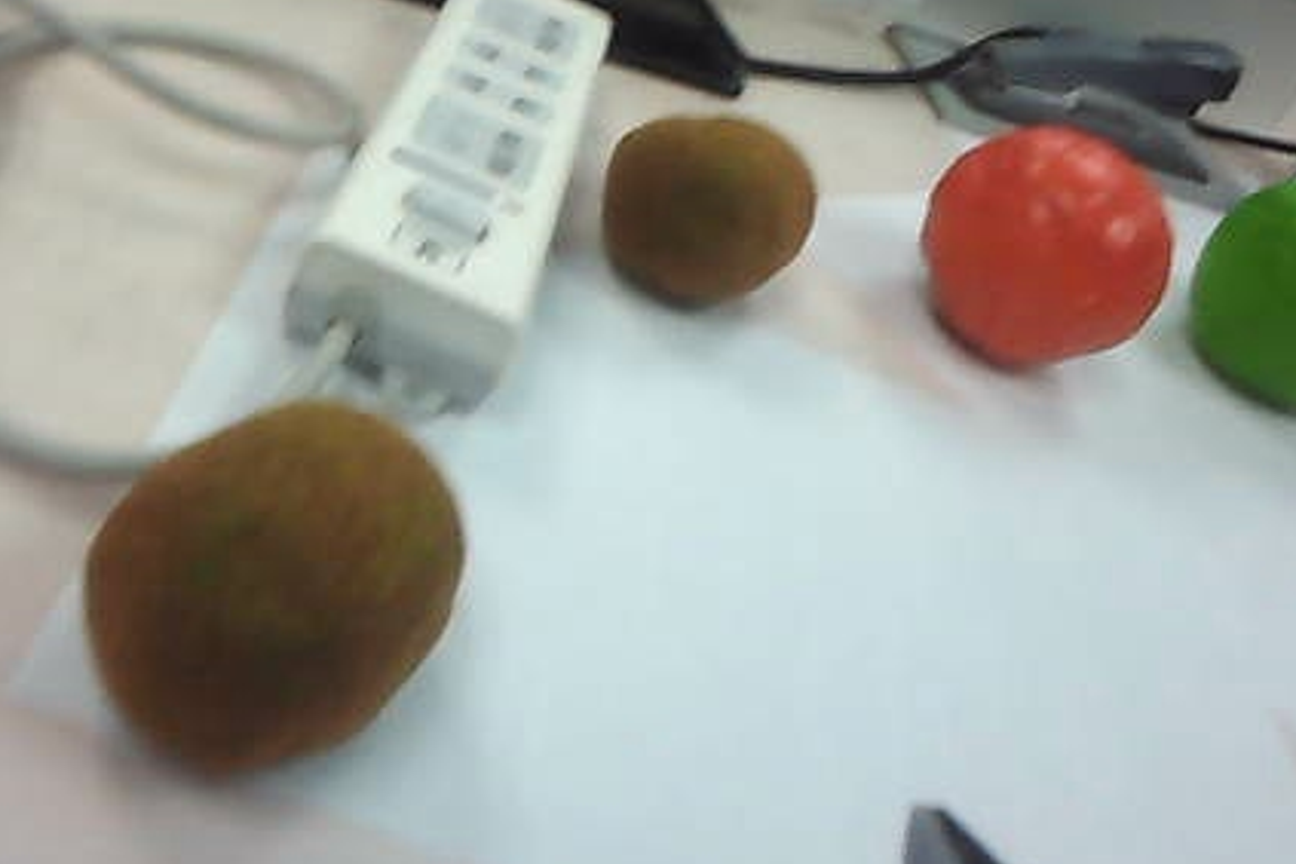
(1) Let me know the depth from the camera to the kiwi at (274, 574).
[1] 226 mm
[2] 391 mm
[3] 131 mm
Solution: [1]
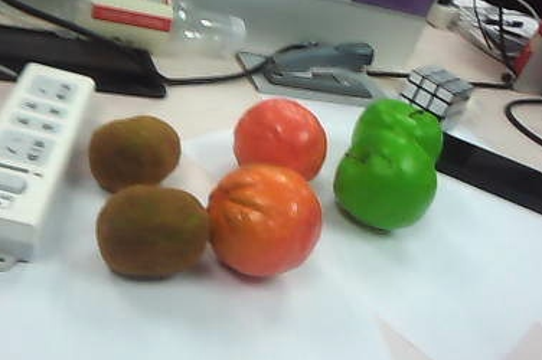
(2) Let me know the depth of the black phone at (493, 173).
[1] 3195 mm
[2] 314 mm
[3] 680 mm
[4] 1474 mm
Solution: [3]
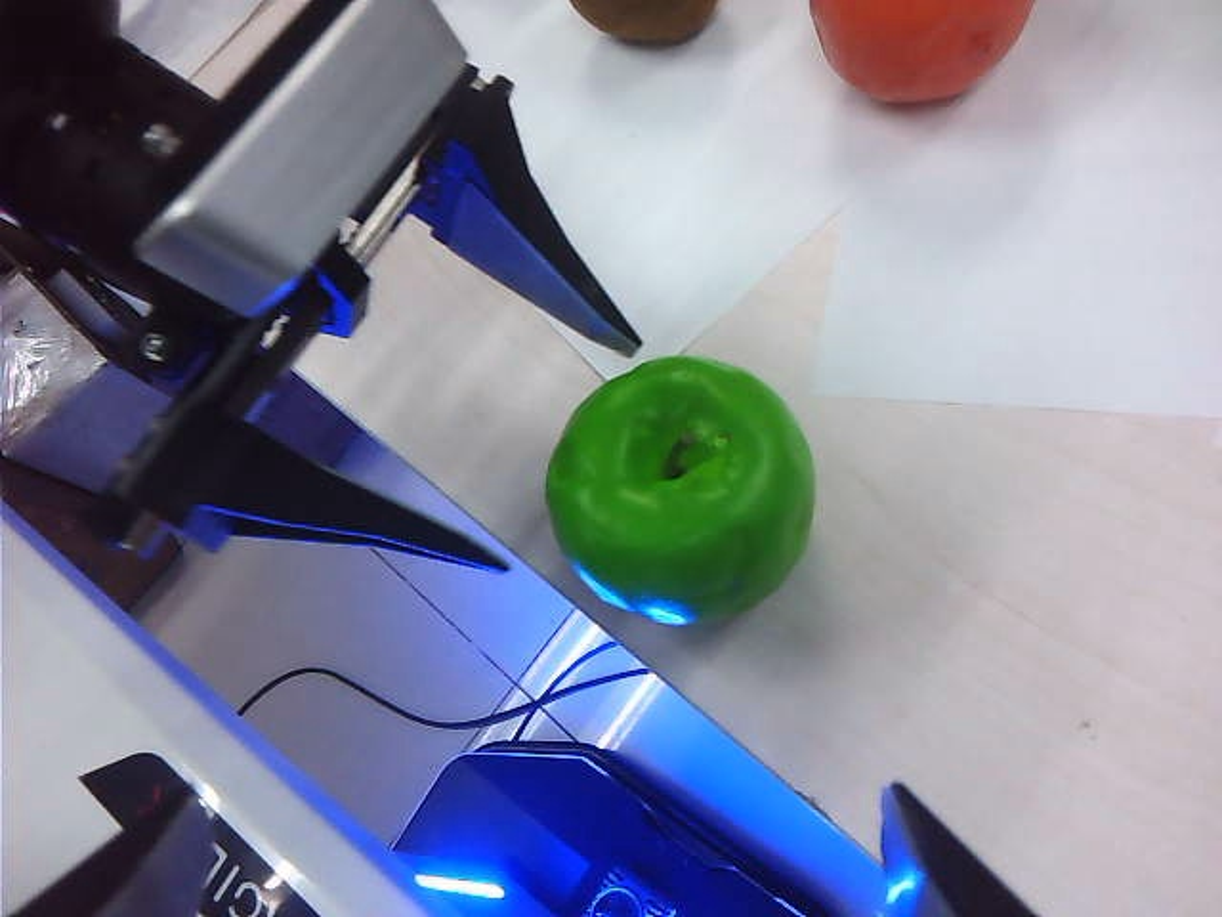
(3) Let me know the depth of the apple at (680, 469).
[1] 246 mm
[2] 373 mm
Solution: [1]
